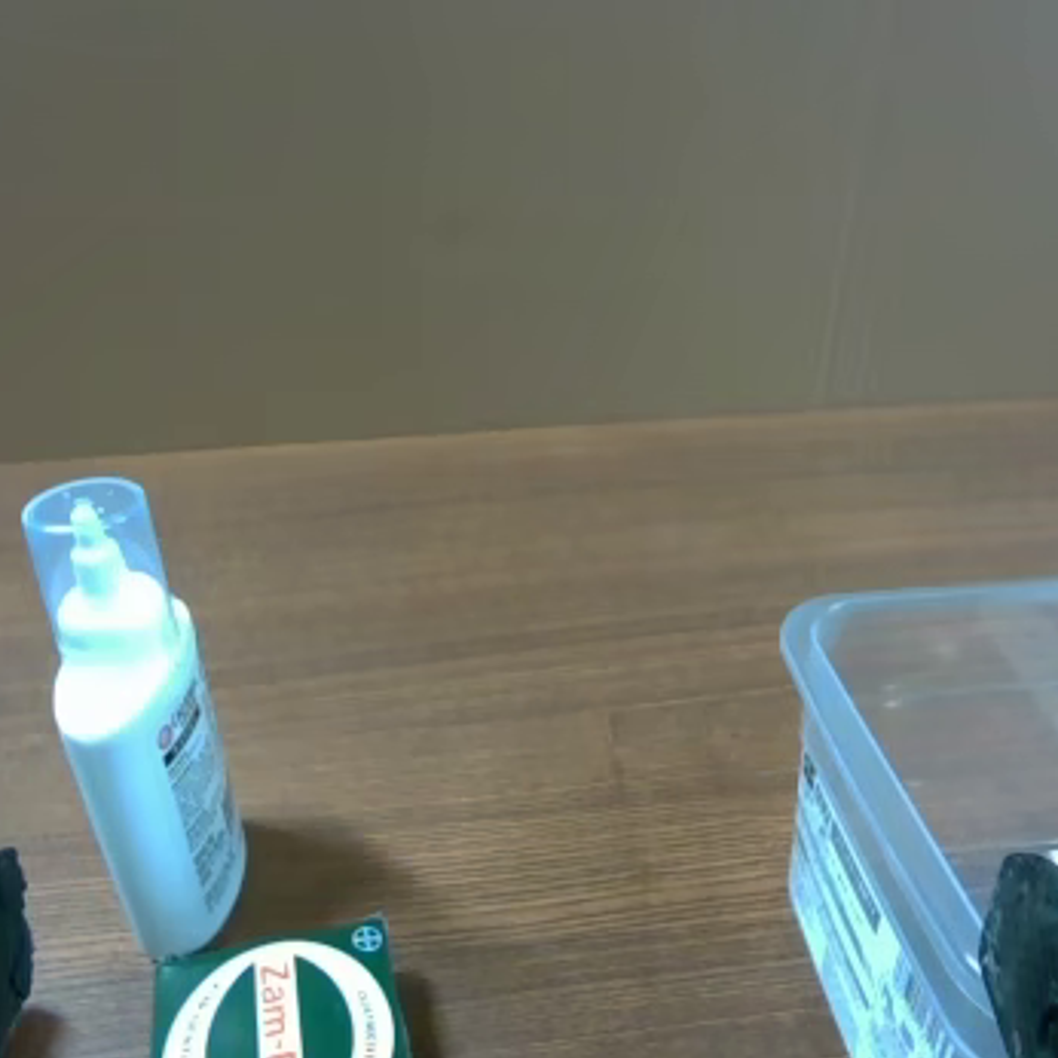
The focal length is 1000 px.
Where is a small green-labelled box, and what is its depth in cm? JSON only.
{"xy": [276, 1025], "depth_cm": 24.1}
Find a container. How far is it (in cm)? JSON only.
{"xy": [1004, 698], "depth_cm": 29.0}
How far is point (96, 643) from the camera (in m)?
0.248
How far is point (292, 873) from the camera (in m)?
0.319
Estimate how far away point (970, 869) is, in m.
0.314
